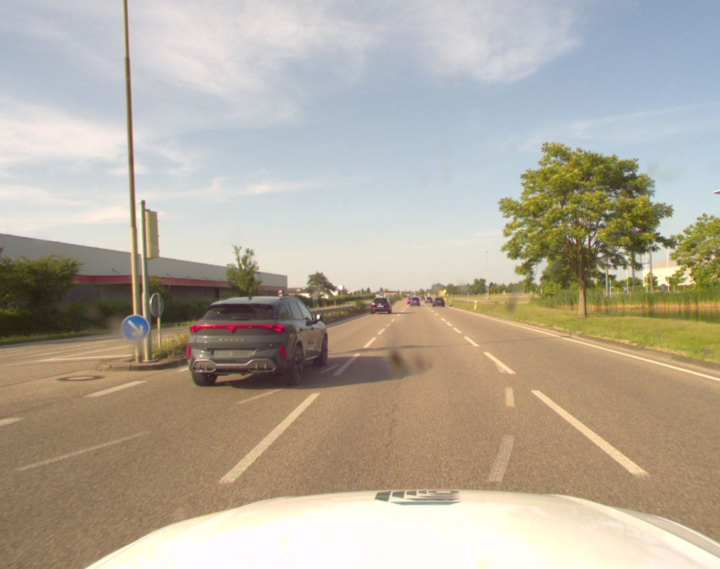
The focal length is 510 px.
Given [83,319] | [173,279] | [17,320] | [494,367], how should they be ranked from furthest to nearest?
[173,279], [83,319], [17,320], [494,367]

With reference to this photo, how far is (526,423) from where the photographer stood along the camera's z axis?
5959mm

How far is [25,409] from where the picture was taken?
7.72 m

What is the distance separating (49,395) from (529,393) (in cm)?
775

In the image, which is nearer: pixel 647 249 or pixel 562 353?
pixel 562 353

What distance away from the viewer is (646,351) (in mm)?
12602

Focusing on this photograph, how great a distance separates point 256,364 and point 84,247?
210ft

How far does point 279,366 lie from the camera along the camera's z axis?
25.6 feet

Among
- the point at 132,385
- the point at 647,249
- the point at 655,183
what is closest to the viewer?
the point at 132,385

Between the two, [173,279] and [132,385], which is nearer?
[132,385]

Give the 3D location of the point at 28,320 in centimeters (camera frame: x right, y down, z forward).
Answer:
(-2453, 274, 4113)

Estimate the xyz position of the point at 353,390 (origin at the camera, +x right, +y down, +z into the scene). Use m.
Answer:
(-0.06, 1.74, 8.53)

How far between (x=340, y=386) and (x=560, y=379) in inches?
159

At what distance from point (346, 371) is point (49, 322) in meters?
40.0

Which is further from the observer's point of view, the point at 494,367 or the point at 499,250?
the point at 499,250

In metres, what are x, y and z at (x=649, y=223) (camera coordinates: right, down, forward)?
(18.34, -3.78, 30.68)

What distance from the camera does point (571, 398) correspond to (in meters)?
7.34

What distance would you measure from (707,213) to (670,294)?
1527cm

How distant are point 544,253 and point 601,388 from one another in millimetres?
28053

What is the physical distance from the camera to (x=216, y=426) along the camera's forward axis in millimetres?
6340

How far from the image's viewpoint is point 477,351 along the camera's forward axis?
14183 mm

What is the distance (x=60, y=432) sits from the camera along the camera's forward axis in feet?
20.6

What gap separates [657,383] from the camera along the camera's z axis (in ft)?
27.4
